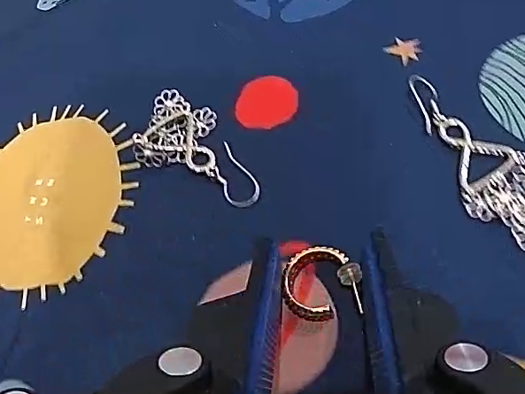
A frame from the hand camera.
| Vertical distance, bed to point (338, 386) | 0.0 centimeters. |
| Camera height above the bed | 12.3 centimeters. |
